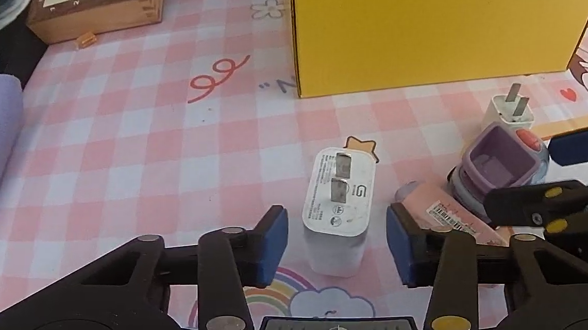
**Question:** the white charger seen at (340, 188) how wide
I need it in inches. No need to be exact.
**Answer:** 1

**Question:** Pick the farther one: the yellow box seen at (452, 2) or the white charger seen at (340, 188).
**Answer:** yellow box

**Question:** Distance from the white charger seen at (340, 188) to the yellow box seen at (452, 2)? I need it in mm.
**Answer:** 144

